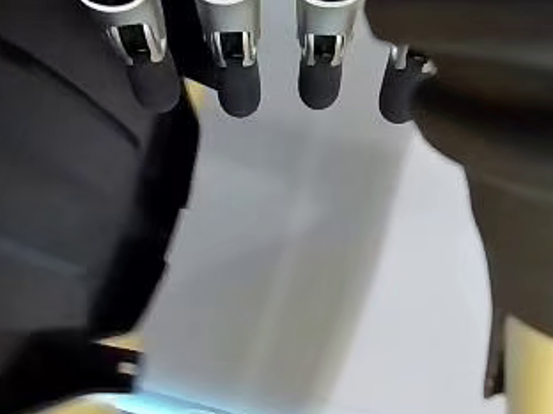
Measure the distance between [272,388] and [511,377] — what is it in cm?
68.6

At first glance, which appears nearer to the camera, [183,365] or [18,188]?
[18,188]

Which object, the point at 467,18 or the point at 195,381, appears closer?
the point at 467,18

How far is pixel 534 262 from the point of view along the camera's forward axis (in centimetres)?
6.4

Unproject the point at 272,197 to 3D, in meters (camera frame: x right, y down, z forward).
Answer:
(-0.006, -0.012, 0.698)

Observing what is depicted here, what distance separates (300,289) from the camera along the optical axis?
0.711 meters

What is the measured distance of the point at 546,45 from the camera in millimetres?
53

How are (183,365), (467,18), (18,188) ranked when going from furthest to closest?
1. (183,365)
2. (18,188)
3. (467,18)

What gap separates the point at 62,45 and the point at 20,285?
3.64 inches

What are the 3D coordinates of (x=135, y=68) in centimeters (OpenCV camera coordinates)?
(-4.0, -3.9, 15.8)

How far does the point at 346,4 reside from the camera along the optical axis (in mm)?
144

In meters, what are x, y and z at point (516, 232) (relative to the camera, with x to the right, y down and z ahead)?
(0.028, 0.003, 0.064)

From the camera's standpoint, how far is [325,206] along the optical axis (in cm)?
70.1

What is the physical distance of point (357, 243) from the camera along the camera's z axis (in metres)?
0.706

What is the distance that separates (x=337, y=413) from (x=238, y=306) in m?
0.196

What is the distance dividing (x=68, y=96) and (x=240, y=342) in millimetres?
551

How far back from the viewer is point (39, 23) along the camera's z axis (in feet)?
0.666

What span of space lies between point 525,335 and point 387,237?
25.43 inches

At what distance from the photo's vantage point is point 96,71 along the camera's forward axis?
0.225 metres

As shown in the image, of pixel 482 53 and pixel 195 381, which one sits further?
pixel 195 381

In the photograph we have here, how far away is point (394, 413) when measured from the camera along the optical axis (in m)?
0.733

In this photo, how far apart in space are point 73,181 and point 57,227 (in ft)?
0.065

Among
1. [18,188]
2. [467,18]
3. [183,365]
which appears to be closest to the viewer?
[467,18]
